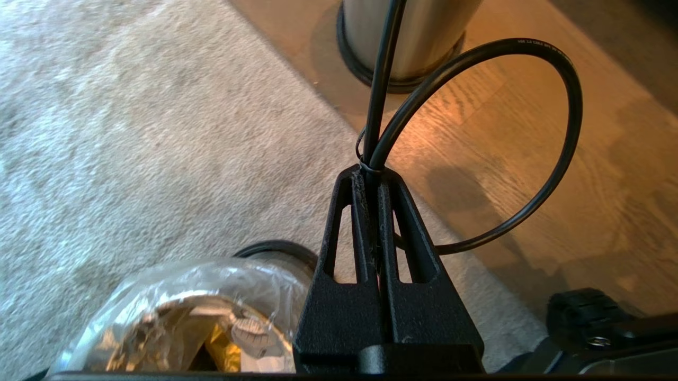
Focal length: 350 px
<question>how far behind point (234, 315), depth-wise, is the gold wrapper at (220, 347)?</question>
<answer>9.3 cm.</answer>
<question>How far is point (312, 233) from where the picture was taken?</question>
<answer>60.8 cm.</answer>
<question>Say the depth of point (53, 101).</question>
<answer>63.4 cm.</answer>
<question>dist the gold wrapper at (220, 347) to point (53, 101)?</question>
<answer>55.1 cm.</answer>
<question>Estimate how far from the lens point (123, 224) is.</question>
<answer>62.1 cm.</answer>
<question>In this picture, how far from the camera is point (74, 334)?</question>
<answer>62.0 cm.</answer>
<question>How far away does point (303, 156) sit from the point where this was shot?</question>
<answer>61.5 cm.</answer>
